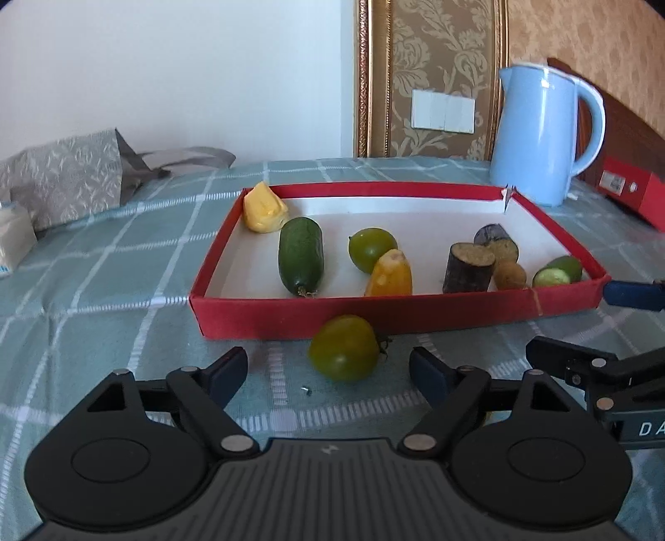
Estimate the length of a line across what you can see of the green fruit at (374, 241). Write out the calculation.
Real size ≈ 3.4 cm
Edge pixels: (353, 262), (386, 230)
Size in pixels = √((386 − 353)² + (262 − 230)²) = 46 px
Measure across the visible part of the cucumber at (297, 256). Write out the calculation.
Real size ≈ 3.2 cm
Edge pixels: (277, 256), (323, 256)
Size in pixels = 323 − 277 = 46 px
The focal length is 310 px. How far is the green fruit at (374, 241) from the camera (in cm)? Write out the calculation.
Depth = focal length × real size ÷ size in pixels = 310 × 3.4 ÷ 46 = 22.9 cm
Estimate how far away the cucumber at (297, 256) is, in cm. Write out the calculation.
Depth = focal length × real size ÷ size in pixels = 310 × 3.2 ÷ 46 = 21.6 cm
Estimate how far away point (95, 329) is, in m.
0.180
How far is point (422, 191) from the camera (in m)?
0.328
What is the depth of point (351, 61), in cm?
52.6
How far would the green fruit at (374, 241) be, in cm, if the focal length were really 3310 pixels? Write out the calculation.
Depth = focal length × real size ÷ size in pixels = 3310 × 3.4 ÷ 46 = 244.7 cm
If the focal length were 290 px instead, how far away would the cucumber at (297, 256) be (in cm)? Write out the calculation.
Depth = focal length × real size ÷ size in pixels = 290 × 3.2 ÷ 46 = 20.2 cm
